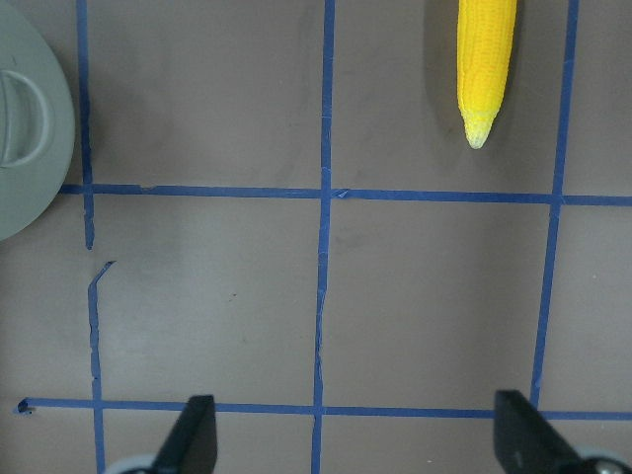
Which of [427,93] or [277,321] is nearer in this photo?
[427,93]

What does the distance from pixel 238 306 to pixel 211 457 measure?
34.7cm

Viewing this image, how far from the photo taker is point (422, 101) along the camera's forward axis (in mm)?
451

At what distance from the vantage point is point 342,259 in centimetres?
47.7

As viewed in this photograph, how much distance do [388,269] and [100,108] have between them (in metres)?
0.332

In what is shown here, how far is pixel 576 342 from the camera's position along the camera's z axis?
1.606 feet

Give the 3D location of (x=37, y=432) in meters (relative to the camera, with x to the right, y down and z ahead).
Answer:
(-0.313, 0.216, 0.508)

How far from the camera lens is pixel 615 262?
18.72 inches

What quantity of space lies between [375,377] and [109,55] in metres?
0.426

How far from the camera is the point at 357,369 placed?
49.6 cm

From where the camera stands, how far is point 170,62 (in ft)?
1.463

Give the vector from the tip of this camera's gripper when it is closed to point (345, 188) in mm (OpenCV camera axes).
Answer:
(16, -109, 304)

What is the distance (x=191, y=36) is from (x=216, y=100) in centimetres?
6.4

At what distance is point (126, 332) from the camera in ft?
1.608

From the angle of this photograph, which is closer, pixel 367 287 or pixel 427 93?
pixel 427 93

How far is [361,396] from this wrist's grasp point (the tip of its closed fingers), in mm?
361

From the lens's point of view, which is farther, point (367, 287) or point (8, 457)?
point (8, 457)

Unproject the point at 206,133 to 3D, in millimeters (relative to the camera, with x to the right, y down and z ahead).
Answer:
(-110, -104, 457)

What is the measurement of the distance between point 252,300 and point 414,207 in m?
0.194

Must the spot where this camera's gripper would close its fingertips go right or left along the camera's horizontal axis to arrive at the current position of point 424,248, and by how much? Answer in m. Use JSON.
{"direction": "right", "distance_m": 0.098}

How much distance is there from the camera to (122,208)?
46.9 centimetres

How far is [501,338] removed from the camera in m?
0.489

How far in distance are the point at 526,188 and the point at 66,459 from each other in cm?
58.1

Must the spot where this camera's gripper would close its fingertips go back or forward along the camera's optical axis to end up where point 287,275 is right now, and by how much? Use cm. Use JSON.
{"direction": "forward", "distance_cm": 31.9}

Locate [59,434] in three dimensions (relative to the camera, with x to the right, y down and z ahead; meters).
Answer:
(-0.287, 0.219, 0.509)
